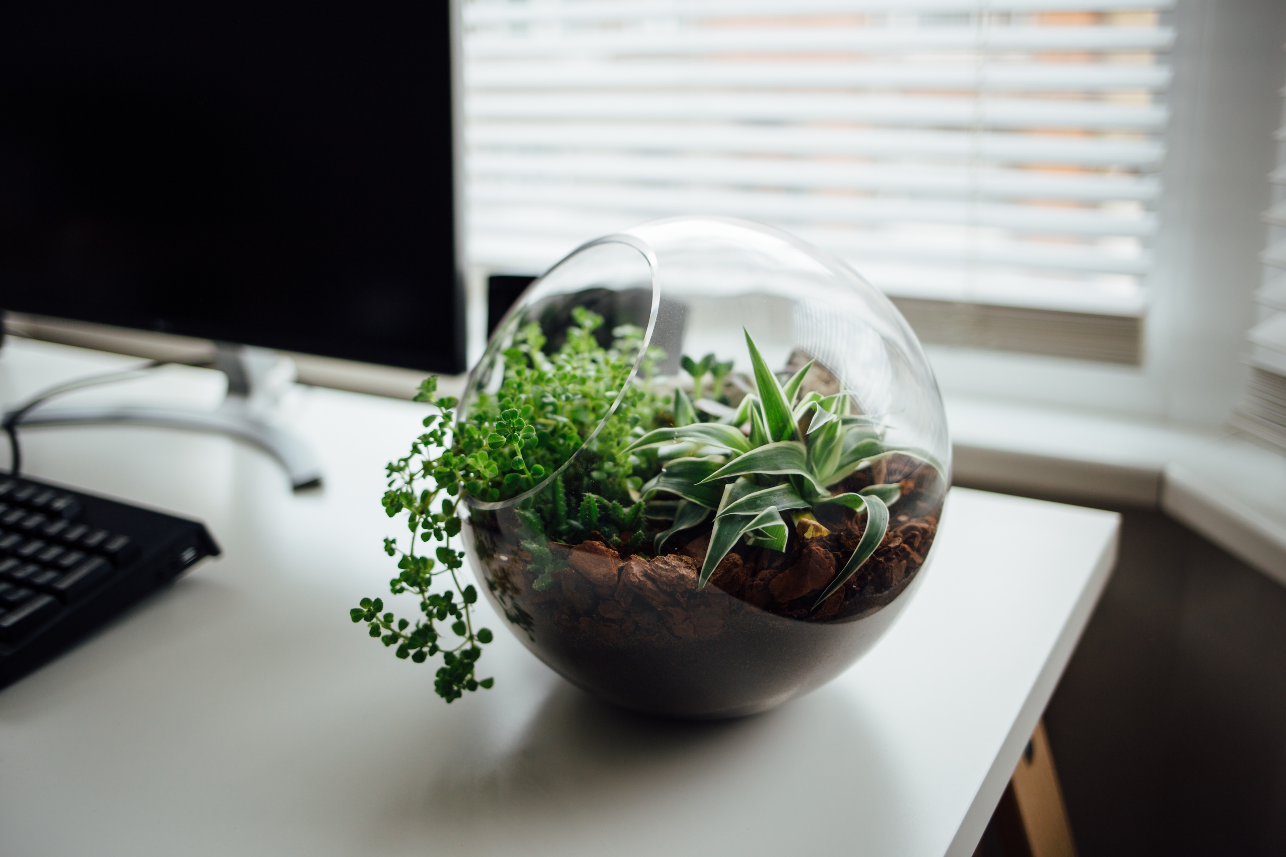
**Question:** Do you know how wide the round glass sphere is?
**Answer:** Approximately 23.3 cm.

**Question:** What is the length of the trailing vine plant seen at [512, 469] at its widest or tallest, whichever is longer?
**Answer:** Approximately 19.0 cm.

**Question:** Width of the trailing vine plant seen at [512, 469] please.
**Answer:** Approximately 12.4 cm.

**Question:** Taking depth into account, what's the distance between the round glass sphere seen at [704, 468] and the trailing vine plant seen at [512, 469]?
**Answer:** Approximately 8.8 cm.

